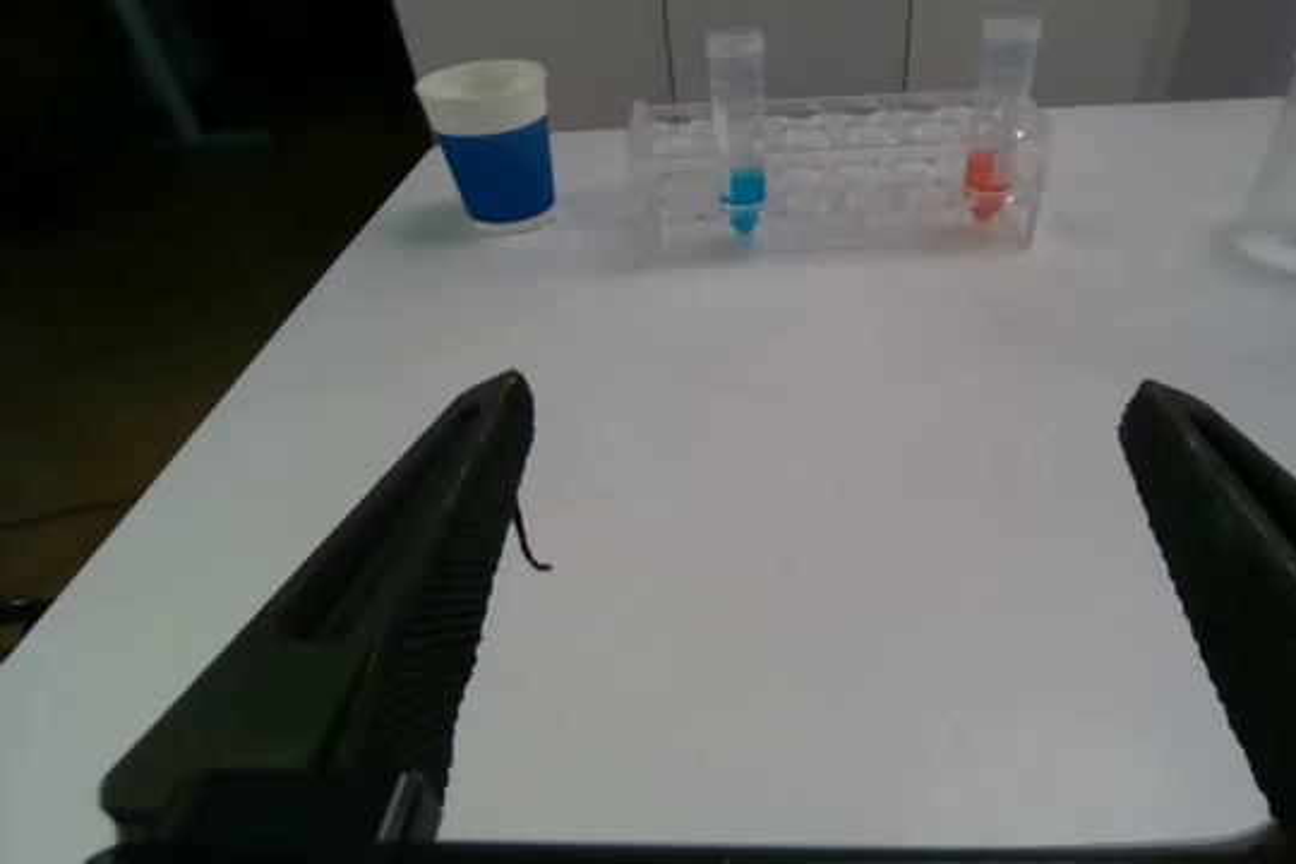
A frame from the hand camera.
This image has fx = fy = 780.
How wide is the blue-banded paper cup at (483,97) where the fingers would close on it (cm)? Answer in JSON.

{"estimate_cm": 6.4}

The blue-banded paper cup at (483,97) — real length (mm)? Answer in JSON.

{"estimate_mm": 103}

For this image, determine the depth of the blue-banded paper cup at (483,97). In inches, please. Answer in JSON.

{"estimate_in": 17.4}

